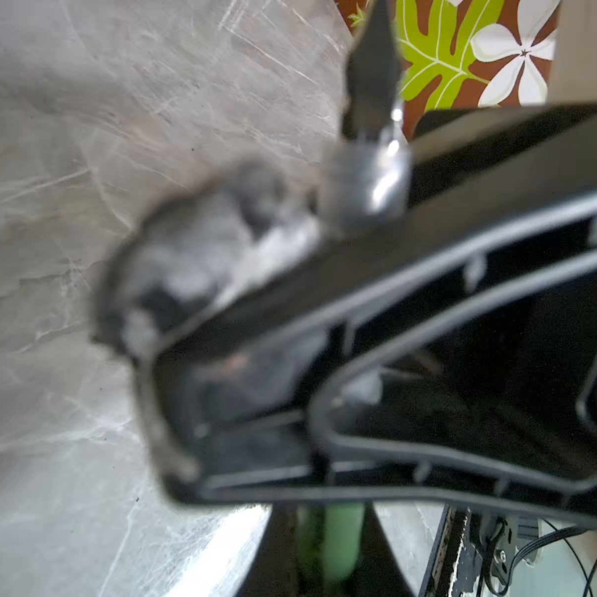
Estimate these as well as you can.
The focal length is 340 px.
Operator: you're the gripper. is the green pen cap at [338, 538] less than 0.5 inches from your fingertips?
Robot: No
